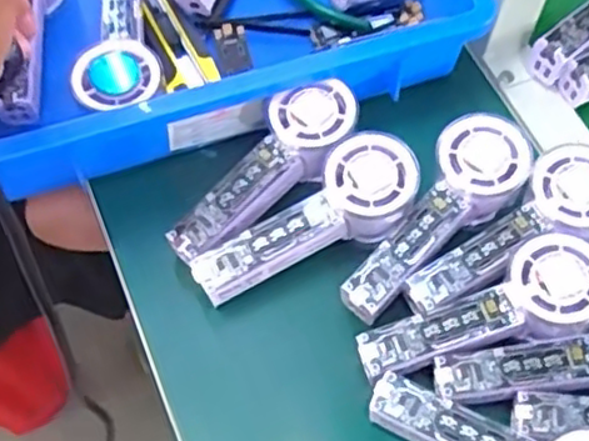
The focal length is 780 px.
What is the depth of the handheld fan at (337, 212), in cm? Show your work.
Edges: (214, 307), (413, 151)
True size ≈ 15.7 cm
Apparent size = √((413 - 214)² + (307 - 151)²) = 253 px
Distance = focal length × true size / apparent size = 780 × 15.7 / 253 = 48.4 cm
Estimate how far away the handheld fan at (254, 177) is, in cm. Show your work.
Edges: (331, 79), (189, 263)
True size ≈ 14.8 cm
Apparent size = √((331 - 189)² + (263 - 79)²) = 232 px
Distance = focal length × true size / apparent size = 780 × 14.8 / 232 = 49.8 cm
